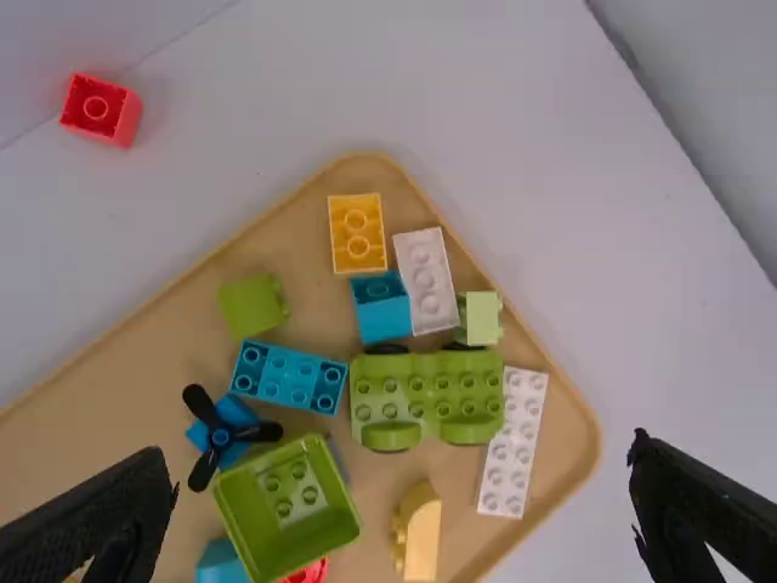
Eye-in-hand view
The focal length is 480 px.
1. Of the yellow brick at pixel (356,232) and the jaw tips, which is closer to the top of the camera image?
the yellow brick at pixel (356,232)
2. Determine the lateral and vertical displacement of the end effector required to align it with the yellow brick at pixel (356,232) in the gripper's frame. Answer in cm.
left 2.7 centimeters; down 2.0 centimeters
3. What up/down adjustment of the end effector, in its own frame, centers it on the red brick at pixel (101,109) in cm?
up 4.9 centimeters
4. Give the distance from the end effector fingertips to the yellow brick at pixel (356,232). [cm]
roughly 21.0 centimeters
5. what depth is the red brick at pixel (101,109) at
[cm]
roughly 28.0 centimeters
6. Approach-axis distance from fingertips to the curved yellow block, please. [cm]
roughly 11.8 centimeters
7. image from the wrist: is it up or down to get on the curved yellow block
down
